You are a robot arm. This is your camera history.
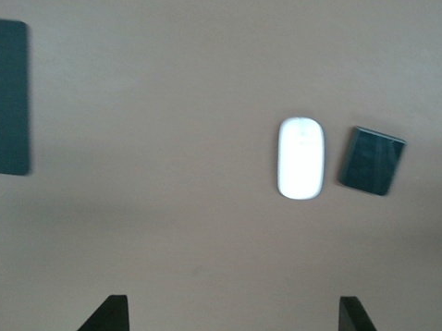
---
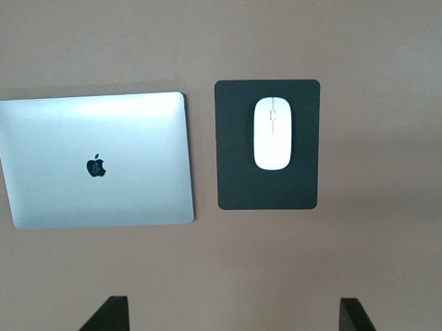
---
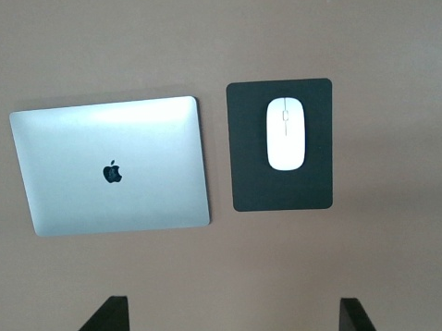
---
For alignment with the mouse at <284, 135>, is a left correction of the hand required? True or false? False
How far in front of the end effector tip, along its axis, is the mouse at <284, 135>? Roughly 40.9 cm
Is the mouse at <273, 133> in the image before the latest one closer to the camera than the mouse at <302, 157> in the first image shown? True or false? False
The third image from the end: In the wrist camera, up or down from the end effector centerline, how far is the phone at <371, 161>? 5.9 cm up
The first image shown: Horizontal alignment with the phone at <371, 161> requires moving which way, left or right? Right
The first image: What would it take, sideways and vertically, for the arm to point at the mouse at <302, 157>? 7.2 cm to the right, then 6.5 cm up
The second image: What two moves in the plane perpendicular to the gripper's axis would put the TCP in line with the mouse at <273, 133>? 3.6 cm to the right, then 10.0 cm up
